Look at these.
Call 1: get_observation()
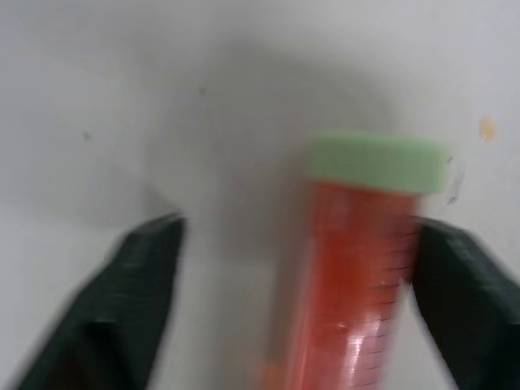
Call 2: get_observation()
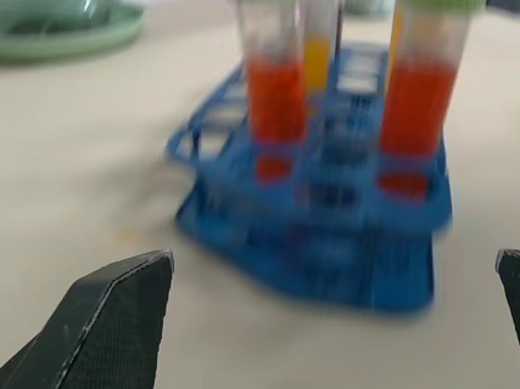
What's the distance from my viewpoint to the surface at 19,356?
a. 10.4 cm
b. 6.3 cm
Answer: b.
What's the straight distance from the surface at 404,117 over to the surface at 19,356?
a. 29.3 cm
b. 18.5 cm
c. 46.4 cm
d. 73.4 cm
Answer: b.
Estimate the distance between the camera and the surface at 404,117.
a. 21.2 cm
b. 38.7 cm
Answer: a.
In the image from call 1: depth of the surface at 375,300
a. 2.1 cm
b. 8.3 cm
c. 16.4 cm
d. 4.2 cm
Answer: b.
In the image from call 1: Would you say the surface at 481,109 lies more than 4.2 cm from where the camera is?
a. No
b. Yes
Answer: b.
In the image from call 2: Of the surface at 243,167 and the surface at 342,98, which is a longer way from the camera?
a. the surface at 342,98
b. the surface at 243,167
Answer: a.
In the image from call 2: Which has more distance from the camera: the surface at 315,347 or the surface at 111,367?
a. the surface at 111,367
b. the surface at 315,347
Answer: b.
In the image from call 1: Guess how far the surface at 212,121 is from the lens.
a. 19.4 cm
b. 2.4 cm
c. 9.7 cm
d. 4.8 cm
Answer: c.
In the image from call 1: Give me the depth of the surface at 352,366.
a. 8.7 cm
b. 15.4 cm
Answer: a.
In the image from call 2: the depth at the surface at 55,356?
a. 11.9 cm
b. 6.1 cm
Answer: b.
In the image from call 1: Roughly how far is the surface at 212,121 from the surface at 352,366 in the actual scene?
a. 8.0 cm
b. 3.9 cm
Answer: a.
